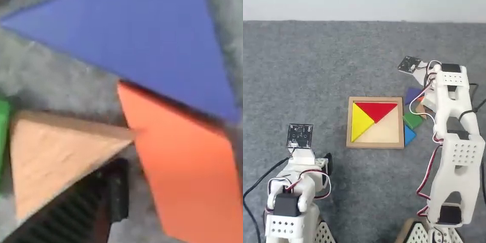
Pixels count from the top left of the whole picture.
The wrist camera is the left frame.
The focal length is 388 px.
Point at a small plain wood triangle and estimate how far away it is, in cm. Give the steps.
Location: (51, 152)
Edges: (30, 111), (78, 179)
Size in the image = √((78 − 30)² + (179 − 111)²) = 83 px
True size ≈ 2.3 cm
Depth = focal length × true size / size in the image = 388 × 2.3 / 83 = 10.8 cm
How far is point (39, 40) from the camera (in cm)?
9.3
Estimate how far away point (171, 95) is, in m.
0.10
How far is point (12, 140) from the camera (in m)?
0.10
